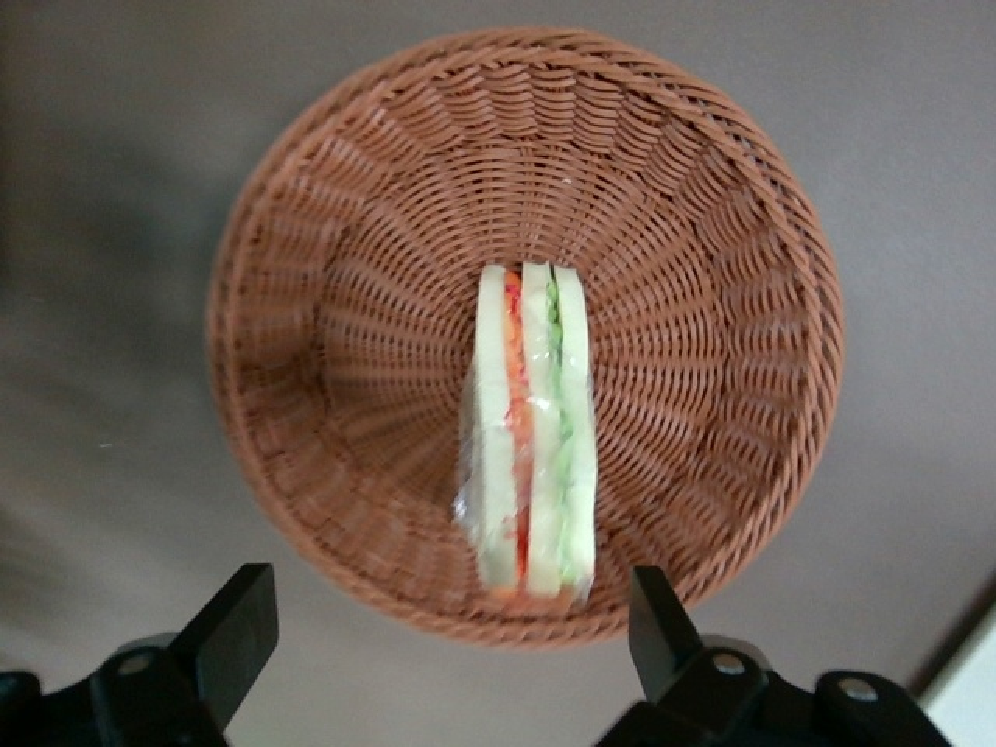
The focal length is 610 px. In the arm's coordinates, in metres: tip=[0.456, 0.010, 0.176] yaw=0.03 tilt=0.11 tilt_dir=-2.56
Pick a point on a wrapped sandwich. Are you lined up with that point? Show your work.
Wrapped sandwich: pixel (531, 428)
Spot straight below the gripper: (489, 468)
Offset right in the image ≈ 0.016 m
Offset up in the image ≈ 0.013 m
Image right, in the arm's axes = (cos(yaw), sin(yaw)) = (cos(0.03), sin(0.03)) = (1.000, 0.030)
Image up, in the arm's axes = (-sin(yaw), cos(yaw)) = (-0.030, 1.000)
Move = offset right · image right + offset up · image up = 0.016 · (1.000, 0.030) + 0.013 · (-0.030, 1.000) = (0.016, 0.013) m
New position = tip + move = (0.456, 0.010) + (0.016, 0.013) = (0.472, 0.023) m
Distance to move = √(0.016² + 0.013²) = 0.021 m
Lined up (within 0.02 m)? 0.021 ≥ 0.02, so no
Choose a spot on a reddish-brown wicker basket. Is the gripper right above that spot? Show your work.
Reddish-brown wicker basket: pixel (733, 265)
Spot straight below the gripper: (489, 468)
Offset right in the image ≈ 0.110 m
Offset up in the image ≈ 0.077 m
Image right, in the arm's axes = (cos(yaw), sin(yaw)) = (cos(0.03), sin(0.03)) = (1.000, 0.030)
Image up, in the arm's axes = (-sin(yaw), cos(yaw)) = (-0.030, 1.000)
Move = offset right · image right + offset up · image up = 0.110 · (1.000, 0.030) + 0.077 · (-0.030, 1.000) = (0.108, 0.080) m
New position = tip + move = (0.456, 0.010) + (0.108, 0.080) = (0.564, 0.090) m
Distance to move = √(0.108² + 0.080²) = 0.134 m
Lined up (within 0.02 m)? 0.134 ≥ 0.02, so no
